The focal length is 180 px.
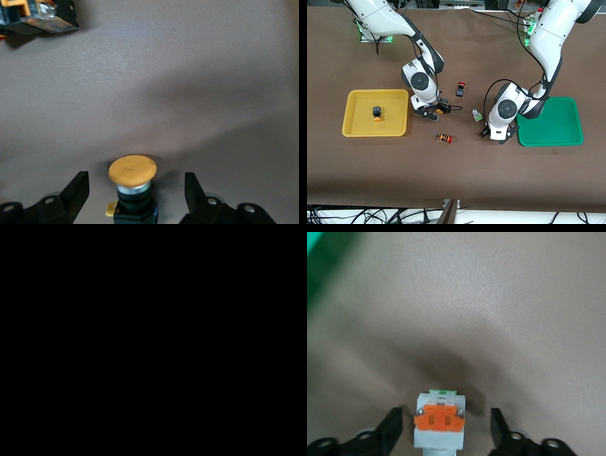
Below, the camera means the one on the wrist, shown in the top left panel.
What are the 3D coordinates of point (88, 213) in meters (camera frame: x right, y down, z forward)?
(-0.063, 0.102, 0.182)

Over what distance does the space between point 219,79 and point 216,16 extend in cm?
4.7

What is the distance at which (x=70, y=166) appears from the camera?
0.173 m

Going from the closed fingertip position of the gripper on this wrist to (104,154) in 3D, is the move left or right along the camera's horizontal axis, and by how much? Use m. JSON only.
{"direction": "left", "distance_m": 0.032}

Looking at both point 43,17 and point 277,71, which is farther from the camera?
point 277,71

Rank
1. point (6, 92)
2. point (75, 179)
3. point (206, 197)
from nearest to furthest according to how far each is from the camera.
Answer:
point (206, 197), point (75, 179), point (6, 92)

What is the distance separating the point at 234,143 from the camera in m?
0.153

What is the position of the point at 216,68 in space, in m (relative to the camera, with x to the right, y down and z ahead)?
(0.052, -0.035, 0.142)

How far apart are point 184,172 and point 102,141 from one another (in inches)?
3.13

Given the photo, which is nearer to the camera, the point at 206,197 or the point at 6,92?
the point at 206,197

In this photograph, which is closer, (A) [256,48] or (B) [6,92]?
(A) [256,48]

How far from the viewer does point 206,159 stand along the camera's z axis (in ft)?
0.518

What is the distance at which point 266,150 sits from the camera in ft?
0.496

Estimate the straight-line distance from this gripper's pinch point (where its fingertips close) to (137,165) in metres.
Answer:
0.022

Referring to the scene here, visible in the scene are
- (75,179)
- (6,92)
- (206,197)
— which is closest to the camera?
(206,197)

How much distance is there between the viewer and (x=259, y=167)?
15.5cm

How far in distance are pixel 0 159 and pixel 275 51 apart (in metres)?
0.266

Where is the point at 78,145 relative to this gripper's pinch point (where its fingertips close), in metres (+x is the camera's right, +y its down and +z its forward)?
(-0.057, -0.029, 0.004)

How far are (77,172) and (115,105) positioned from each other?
0.078 meters

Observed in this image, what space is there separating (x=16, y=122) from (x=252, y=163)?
21.8cm

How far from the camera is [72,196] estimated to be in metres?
0.119

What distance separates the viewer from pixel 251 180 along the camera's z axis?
0.517ft

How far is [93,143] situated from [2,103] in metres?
0.092

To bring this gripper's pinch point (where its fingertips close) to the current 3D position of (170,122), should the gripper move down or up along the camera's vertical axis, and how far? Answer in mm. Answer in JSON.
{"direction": "up", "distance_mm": 52}

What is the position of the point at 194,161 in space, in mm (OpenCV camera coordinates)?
(38, 43, 160)

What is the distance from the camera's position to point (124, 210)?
14.8cm

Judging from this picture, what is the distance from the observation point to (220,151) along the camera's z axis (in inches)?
6.11
